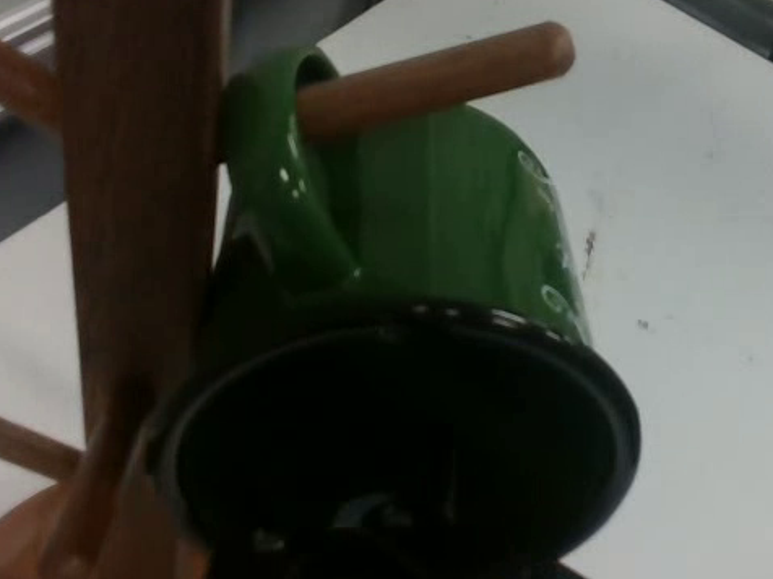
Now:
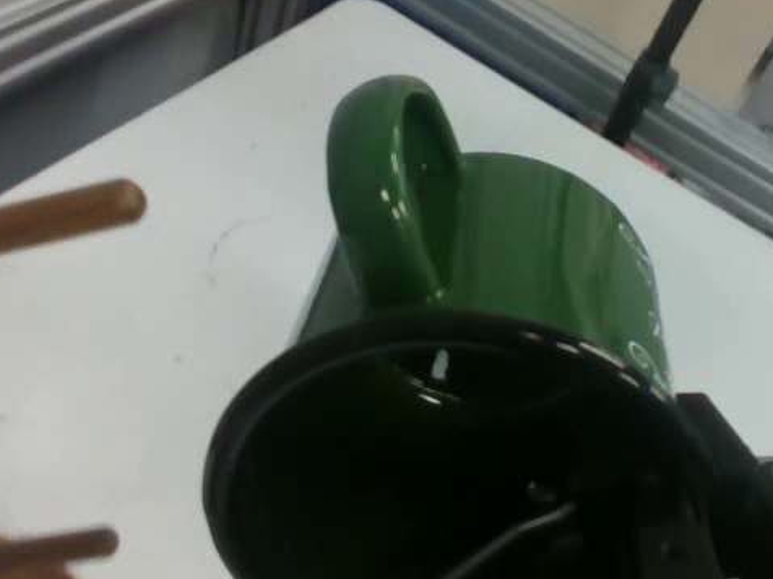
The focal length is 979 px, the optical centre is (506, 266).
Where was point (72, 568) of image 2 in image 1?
hidden
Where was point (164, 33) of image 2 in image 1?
out of view
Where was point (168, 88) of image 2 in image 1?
[306, 31]
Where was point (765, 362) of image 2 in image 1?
out of view
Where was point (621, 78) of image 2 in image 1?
out of view
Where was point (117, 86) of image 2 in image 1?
[261, 28]
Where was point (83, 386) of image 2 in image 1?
hidden
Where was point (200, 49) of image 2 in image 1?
out of view
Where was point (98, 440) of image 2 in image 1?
hidden
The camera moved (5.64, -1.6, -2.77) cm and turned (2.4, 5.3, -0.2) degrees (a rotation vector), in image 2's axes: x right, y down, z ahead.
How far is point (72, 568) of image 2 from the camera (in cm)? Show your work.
Same point in image 1: hidden, so can't triangulate
Estimated depth ≈ 43.9 cm
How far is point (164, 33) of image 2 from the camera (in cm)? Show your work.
Same point in image 1: out of view, so can't triangulate
Estimated depth ≈ 101.1 cm
